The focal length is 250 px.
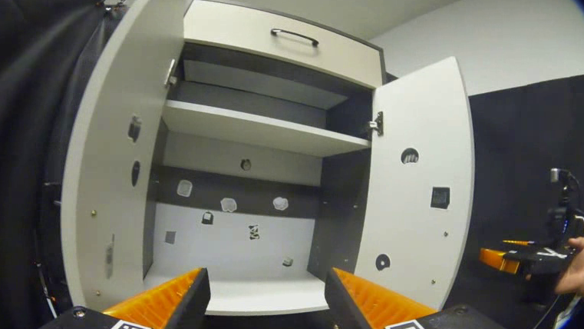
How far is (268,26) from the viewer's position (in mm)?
465

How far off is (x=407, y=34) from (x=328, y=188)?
2.236 m

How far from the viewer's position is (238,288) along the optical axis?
1.740 ft

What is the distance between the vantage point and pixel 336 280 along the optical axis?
0.421 feet

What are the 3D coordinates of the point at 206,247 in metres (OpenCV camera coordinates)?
(-0.234, 0.264, 0.614)

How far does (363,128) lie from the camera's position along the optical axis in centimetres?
58.2

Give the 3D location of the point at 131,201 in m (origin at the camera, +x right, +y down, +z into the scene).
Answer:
(-0.214, 0.056, 0.275)

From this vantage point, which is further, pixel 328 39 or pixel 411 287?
pixel 328 39

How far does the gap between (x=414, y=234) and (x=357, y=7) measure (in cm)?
218.3

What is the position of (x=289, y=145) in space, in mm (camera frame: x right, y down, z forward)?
(-6, -57, 658)

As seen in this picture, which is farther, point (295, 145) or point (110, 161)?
point (295, 145)

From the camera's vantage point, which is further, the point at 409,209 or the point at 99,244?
the point at 409,209

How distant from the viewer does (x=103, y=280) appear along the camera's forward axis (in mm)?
162

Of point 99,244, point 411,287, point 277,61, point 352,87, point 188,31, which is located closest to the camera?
point 99,244

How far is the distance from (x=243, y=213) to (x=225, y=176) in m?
0.128

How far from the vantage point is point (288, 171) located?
28.64 inches

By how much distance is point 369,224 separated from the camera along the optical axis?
1.634ft

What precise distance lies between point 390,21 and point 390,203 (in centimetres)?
222.1

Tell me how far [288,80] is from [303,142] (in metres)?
0.182

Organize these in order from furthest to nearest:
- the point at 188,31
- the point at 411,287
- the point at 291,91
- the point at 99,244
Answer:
the point at 291,91, the point at 188,31, the point at 411,287, the point at 99,244

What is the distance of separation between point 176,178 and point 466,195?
0.653 m

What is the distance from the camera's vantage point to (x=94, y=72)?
0.134 metres

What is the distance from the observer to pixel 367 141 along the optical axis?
1.824 ft
